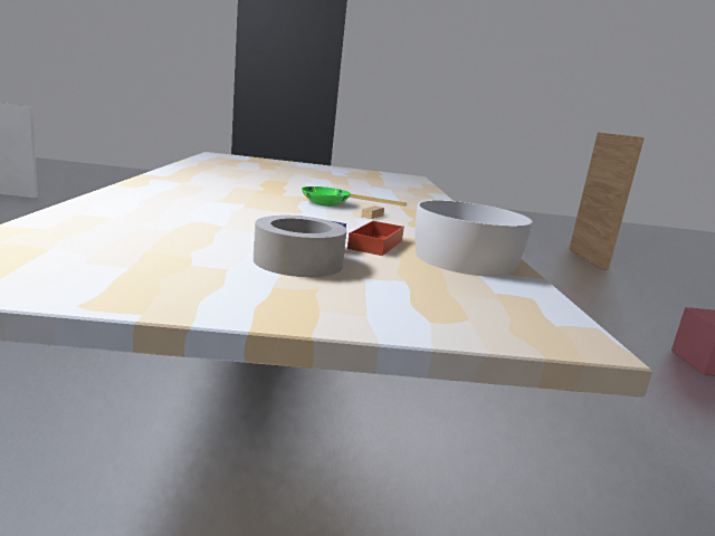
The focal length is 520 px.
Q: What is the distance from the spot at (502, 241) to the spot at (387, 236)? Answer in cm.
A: 21.4
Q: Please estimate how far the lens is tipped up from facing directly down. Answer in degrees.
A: 73
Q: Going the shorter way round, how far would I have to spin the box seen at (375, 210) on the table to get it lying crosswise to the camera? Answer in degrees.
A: 62
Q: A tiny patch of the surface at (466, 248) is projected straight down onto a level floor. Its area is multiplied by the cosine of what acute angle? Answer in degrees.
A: 84
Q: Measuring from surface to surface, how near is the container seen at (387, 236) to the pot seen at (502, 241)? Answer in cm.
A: 2.9
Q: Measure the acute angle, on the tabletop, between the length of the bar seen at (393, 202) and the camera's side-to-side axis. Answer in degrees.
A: 14
